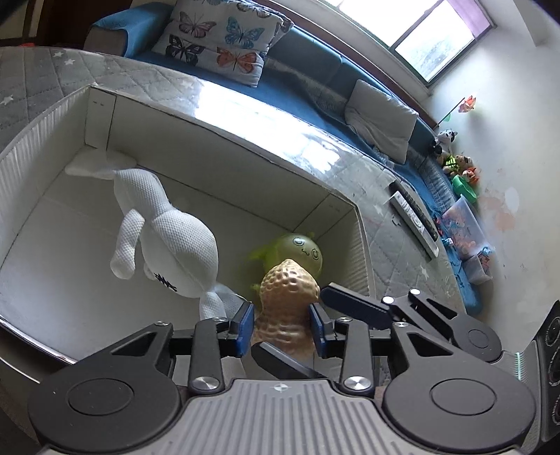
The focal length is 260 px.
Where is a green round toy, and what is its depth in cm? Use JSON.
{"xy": [301, 250], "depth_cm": 19.9}
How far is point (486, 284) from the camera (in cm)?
149.2
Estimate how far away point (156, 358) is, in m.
0.07
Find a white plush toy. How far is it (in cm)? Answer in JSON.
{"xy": [165, 238], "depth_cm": 14.3}
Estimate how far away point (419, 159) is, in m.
1.96
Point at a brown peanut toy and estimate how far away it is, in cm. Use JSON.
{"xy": [288, 305], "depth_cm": 14.9}
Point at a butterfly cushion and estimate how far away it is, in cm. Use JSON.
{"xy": [224, 46], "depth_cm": 101.3}
